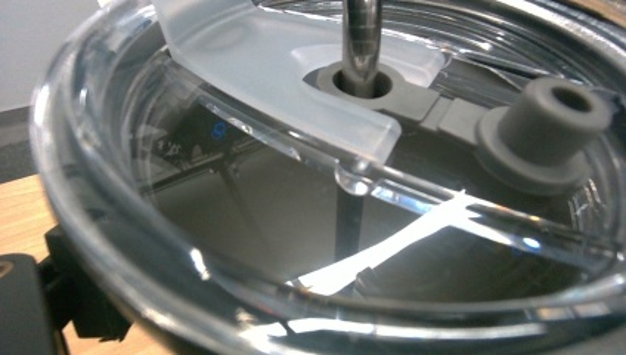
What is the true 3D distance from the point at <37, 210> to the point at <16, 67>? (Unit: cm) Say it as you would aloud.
one hundred forty-three centimetres
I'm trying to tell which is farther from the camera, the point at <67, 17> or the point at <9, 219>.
the point at <67, 17>
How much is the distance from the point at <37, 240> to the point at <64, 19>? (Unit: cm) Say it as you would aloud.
one hundred forty-one centimetres
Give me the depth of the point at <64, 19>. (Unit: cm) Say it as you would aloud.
one hundred thirty centimetres
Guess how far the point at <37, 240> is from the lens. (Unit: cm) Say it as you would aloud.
thirty-two centimetres
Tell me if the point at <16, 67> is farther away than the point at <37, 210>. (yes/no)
yes
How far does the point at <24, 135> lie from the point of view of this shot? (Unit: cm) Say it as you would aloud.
one hundred thirty-nine centimetres
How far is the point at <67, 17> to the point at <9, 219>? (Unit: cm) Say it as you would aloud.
one hundred thirty-seven centimetres
